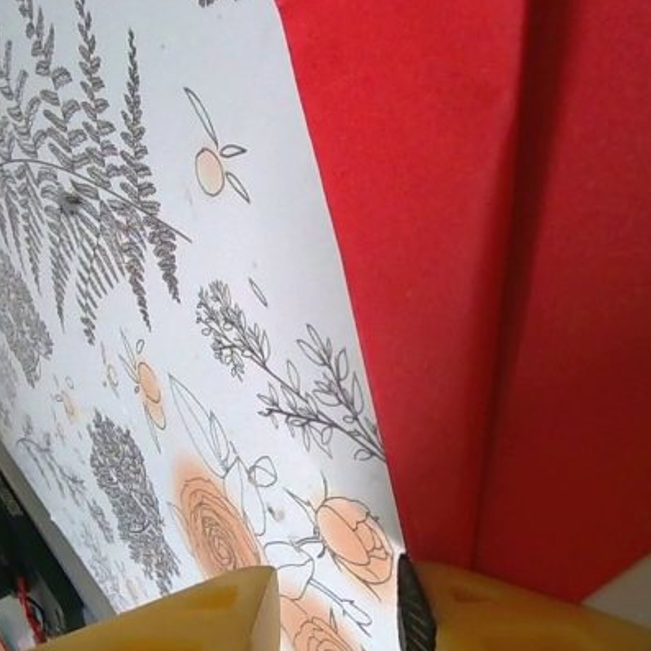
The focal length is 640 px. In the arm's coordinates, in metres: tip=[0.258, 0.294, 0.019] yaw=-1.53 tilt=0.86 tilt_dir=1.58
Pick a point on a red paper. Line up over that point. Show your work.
Red paper: at (596, 251)
Spot straight below the gripper: (396, 559)
Error right in the image ≈ 0.025 m
Error up in the image ≈ 0.054 m
Image right, in the arm's axes = (cos(yaw), sin(yaw)) = (cos(-1.53), sin(-1.53)) = (0.041, -0.999)
Image up, in the arm's axes = (-sin(yaw), cos(yaw)) = (0.999, 0.041)
Move = error right * image right + error up * image up = 0.025 * (0.041, -0.999) + 0.054 * (0.999, 0.041) = (0.055, -0.023) m
Goal = tip + move = (0.258, 0.294) + (0.055, -0.023) = (0.313, 0.271) m
Length of the move = sqrt(0.055^2 + (-0.023)^2) = 0.060 m
Lined up before moving (within 0.02 m)? 0.060 >= 0.02, so no
